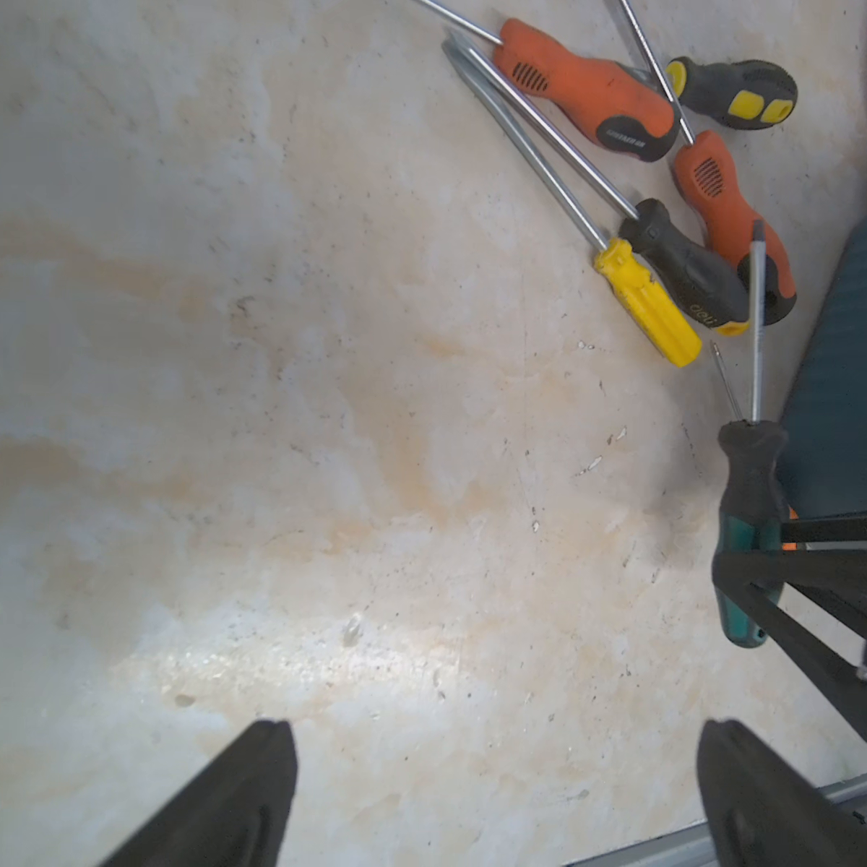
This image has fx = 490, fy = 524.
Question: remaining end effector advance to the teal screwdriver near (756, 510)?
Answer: 11.1 cm

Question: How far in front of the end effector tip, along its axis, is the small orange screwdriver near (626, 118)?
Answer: 16.7 cm

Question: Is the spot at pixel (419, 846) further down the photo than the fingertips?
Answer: yes

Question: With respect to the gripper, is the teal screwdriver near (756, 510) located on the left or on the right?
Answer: right

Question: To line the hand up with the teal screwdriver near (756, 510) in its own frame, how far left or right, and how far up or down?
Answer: 11.7 cm to the right, 2.4 cm down

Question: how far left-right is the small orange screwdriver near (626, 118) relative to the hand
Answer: 5.9 cm to the right

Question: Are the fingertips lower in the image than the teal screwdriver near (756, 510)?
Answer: yes

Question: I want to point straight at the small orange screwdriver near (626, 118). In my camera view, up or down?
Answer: up

